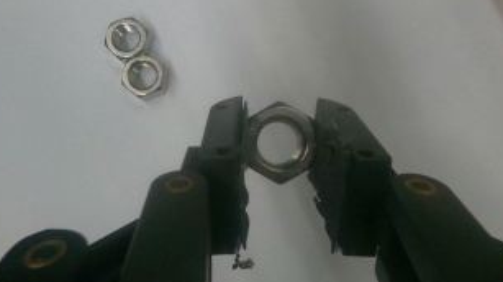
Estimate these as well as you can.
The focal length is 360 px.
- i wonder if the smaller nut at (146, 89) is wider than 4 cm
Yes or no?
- No.
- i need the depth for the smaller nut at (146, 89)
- 18.0 cm.
